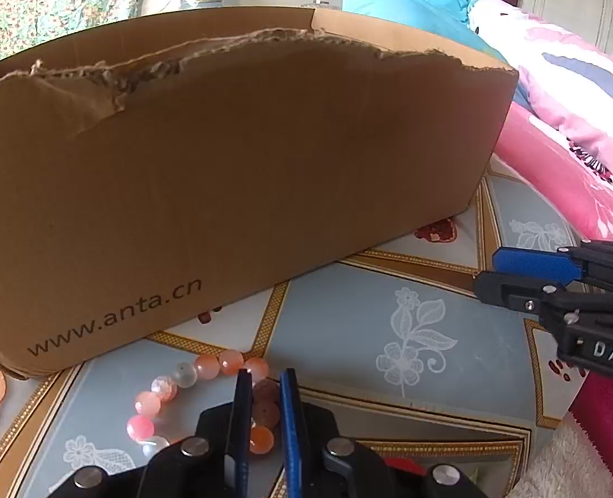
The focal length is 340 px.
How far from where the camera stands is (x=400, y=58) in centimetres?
10.8

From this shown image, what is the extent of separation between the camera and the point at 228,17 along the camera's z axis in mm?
246

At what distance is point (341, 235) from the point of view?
0.163m

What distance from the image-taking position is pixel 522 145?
0.328 metres

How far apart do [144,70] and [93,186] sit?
34 mm

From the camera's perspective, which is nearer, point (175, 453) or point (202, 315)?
point (175, 453)

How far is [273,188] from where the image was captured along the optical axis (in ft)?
0.389

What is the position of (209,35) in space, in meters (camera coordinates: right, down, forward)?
(-0.075, -0.190, 0.247)

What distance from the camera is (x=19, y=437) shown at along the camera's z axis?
83 mm

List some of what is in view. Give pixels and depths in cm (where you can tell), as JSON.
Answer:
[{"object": "bead bracelet", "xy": [199, 398]}, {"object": "patterned tablecloth", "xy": [371, 316], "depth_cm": 15.6}, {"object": "cardboard box", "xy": [177, 176], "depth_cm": 9.2}]

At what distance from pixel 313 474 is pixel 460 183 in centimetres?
19.2

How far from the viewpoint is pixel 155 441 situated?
96 mm

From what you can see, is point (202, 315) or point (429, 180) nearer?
point (202, 315)

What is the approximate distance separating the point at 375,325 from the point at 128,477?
0.395 ft

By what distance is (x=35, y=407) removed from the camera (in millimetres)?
95

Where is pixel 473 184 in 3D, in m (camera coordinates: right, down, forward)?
(0.116, -0.048, 0.214)

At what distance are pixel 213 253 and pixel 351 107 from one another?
7.3 cm

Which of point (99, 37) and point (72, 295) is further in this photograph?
point (99, 37)
